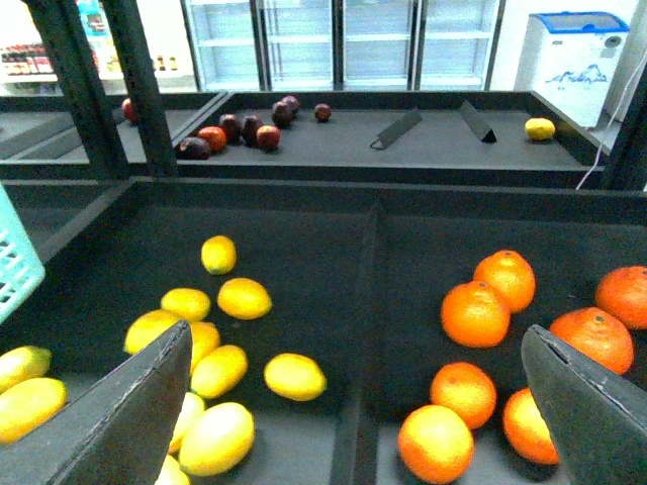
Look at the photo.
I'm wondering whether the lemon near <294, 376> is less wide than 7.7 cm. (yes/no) Yes.
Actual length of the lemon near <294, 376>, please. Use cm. 8.4 cm.
